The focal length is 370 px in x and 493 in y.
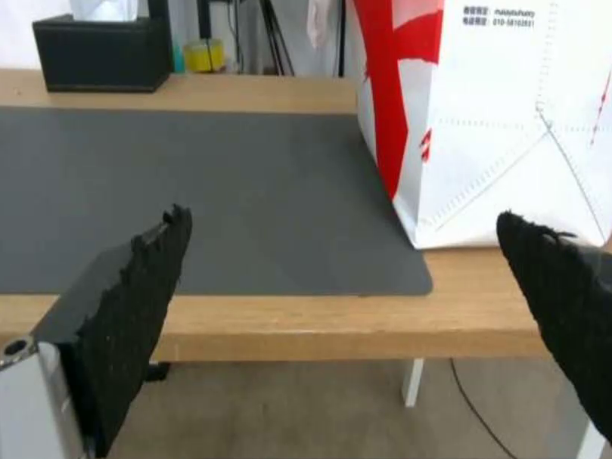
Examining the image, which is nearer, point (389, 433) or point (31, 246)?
point (31, 246)

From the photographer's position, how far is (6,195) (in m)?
0.386

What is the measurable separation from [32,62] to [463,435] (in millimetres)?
1340

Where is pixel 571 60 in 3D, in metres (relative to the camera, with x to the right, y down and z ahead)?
(0.204, -0.098, 0.275)

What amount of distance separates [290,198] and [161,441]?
85.3 centimetres

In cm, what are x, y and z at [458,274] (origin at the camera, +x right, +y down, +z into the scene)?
(13.2, 2.9, 31.6)

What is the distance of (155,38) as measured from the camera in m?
0.713

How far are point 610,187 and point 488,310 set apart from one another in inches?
5.90

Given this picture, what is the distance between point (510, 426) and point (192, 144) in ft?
3.827

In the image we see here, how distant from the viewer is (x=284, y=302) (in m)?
0.293

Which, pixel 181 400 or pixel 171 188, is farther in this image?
pixel 181 400

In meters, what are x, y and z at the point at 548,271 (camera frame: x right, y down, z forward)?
(0.068, 0.009, 0.102)

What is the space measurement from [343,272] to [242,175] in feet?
0.620

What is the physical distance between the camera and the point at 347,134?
0.559 metres

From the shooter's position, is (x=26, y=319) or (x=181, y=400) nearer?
(x=26, y=319)

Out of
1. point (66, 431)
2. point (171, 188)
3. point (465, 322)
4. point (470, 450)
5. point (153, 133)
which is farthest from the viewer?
point (470, 450)

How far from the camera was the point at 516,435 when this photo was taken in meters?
1.130

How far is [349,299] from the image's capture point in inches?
11.60

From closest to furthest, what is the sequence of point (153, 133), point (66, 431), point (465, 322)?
point (66, 431) < point (465, 322) < point (153, 133)

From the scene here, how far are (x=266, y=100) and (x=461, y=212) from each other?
0.432 m

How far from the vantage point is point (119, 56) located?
0.672 meters

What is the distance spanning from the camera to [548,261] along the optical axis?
102 millimetres

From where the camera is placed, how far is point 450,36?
270mm
